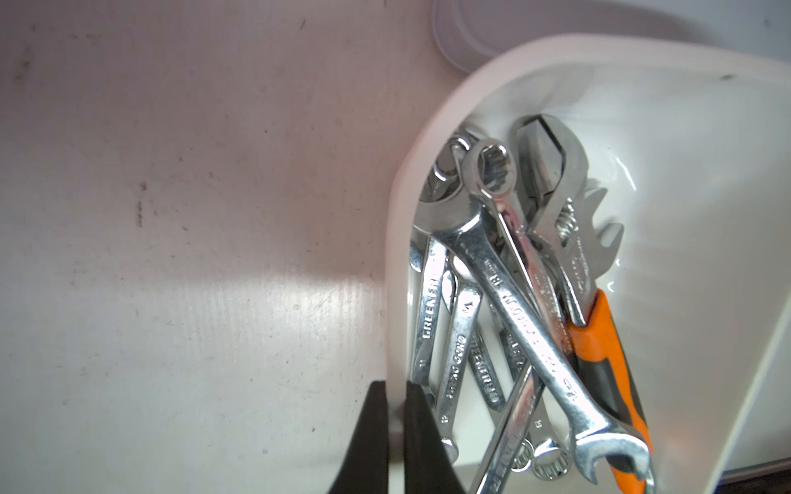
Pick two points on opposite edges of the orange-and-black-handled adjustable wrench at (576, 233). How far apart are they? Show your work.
Physical size: about 15.3 cm
Edges: (535, 117), (650, 441)
Size in the image = sqrt((650 - 535)^2 + (441 - 117)^2) = 344 px
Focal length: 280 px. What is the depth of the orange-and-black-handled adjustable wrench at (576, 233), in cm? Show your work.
Distance from the camera = focal length * physical size / size in the image = 280 * 15.3 / 344 = 12.5 cm
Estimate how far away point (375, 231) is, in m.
0.135
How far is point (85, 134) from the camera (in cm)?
10.4
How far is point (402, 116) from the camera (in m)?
0.124
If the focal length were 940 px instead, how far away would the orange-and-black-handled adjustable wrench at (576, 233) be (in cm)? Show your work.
Distance from the camera = focal length * physical size / size in the image = 940 * 15.3 / 344 = 41.8 cm
